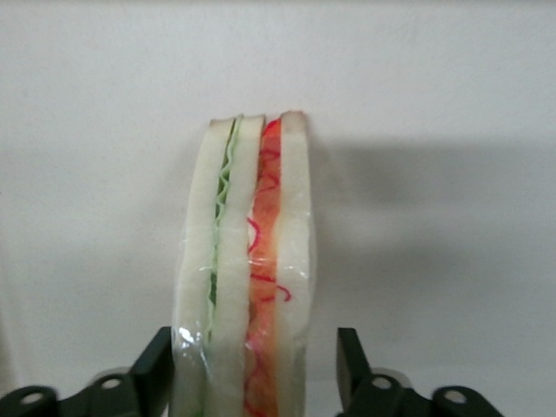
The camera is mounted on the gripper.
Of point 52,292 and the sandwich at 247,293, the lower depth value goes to the sandwich at 247,293.
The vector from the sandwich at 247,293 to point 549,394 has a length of 20.8 centimetres.
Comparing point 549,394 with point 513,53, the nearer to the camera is point 513,53.
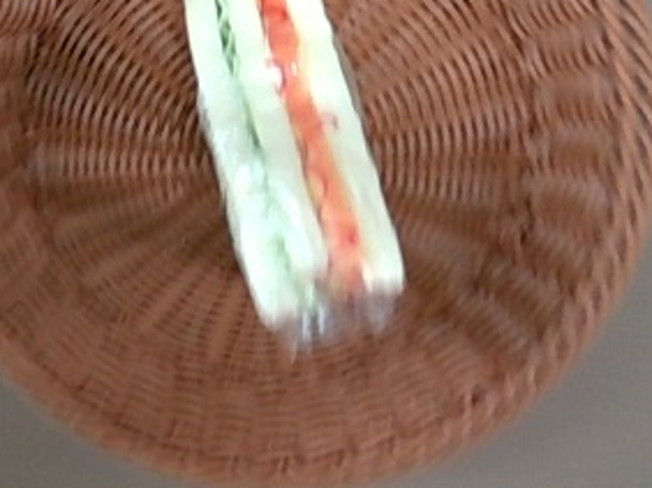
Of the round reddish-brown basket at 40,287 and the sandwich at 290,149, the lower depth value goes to the sandwich.
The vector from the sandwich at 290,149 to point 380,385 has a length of 15.2 centimetres.
